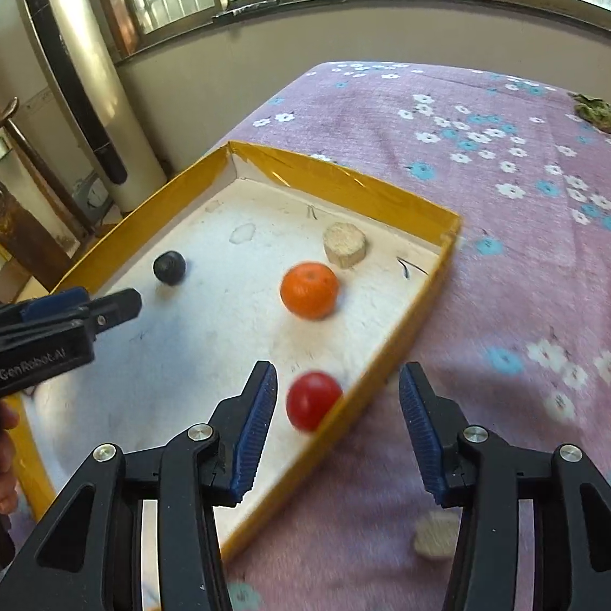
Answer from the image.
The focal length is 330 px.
Query: Planning a pinch grasp: is the small orange at (308, 287) narrower than the 76mm finger gap?
Result: yes
Query: Quick check: how far is the red fruit at (314, 392) from the small orange at (308, 287)?
Result: Roughly 63mm in a straight line.
Query: Which sits closer to the camera, the red fruit at (314, 392) or the small orange at (308, 287), in this frame?
Result: I'd say the red fruit.
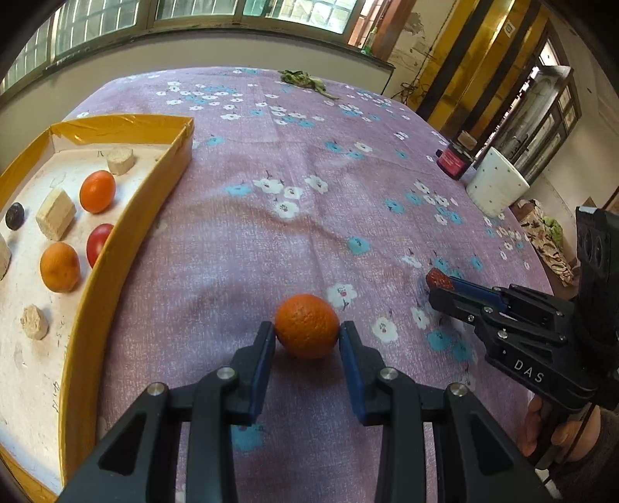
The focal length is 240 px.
Query: Planning a pinch grasp: is the orange at (306, 322) narrower than the 70mm finger gap?
Result: yes
